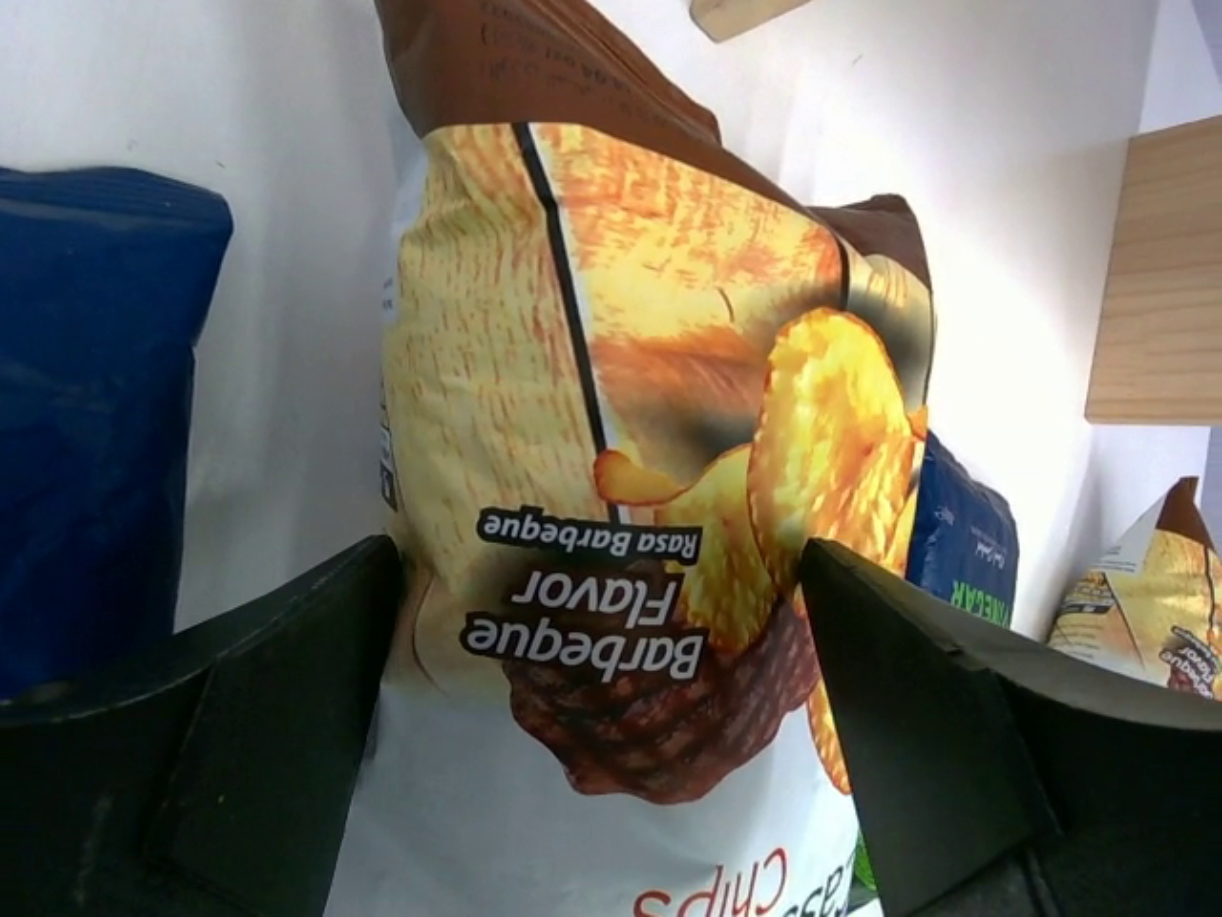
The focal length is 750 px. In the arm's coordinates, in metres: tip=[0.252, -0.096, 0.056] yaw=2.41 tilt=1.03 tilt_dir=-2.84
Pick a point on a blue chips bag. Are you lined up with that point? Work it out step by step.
Blue chips bag: pixel (111, 253)
Spot straight below the gripper: (604, 562)
Error right in the picture ≈ -0.078 m
Error up in the picture ≈ 0.055 m
Picture right, in the arm's axes = (cos(yaw), sin(yaw)) = (cos(2.41), sin(2.41)) = (-0.744, 0.668)
Picture up, in the arm's axes = (-sin(yaw), cos(yaw)) = (-0.668, -0.744)
Move = error right * picture right + error up * picture up = -0.078 * (-0.744, 0.668) + 0.055 * (-0.668, -0.744) = (0.021, -0.093) m
New position = tip + move = (0.252, -0.096) + (0.021, -0.093) = (0.273, -0.189) m
Distance to move = sqrt(0.021^2 + (-0.093)^2) = 0.095 m
Lined up (within 0.02 m)? 0.095 >= 0.02, so no
